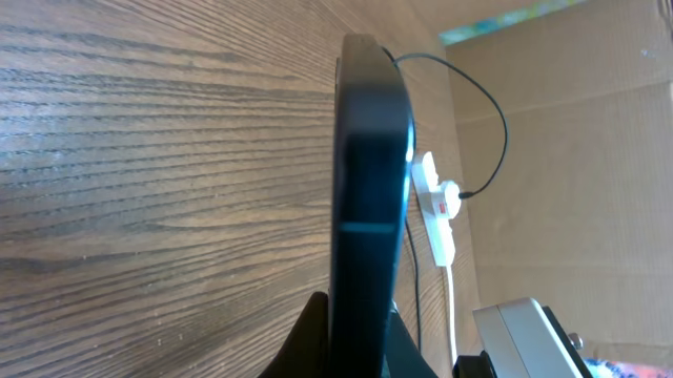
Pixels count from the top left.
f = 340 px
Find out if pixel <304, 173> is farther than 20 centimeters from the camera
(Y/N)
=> Y
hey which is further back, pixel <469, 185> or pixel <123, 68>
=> pixel <469, 185>
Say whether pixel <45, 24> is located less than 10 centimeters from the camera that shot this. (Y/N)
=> N
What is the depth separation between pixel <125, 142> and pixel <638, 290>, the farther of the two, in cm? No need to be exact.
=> 57
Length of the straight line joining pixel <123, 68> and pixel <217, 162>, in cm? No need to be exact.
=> 8
